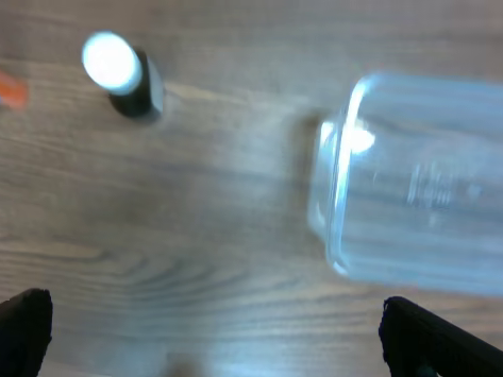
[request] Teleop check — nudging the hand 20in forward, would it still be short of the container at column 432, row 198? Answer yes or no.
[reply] no
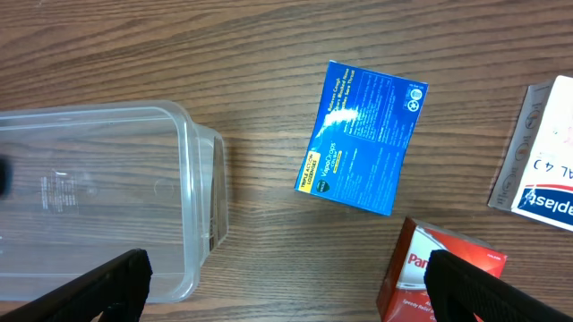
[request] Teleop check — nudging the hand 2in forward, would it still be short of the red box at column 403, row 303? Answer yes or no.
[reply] yes
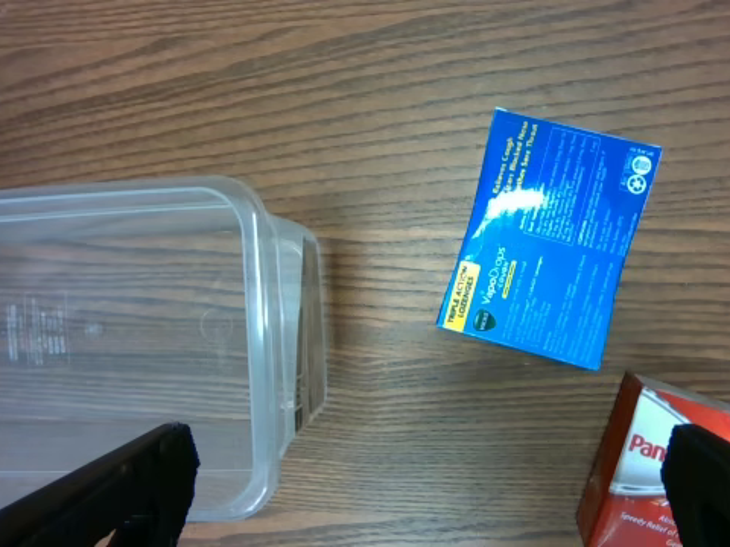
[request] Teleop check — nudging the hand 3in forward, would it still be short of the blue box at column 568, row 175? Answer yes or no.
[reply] yes
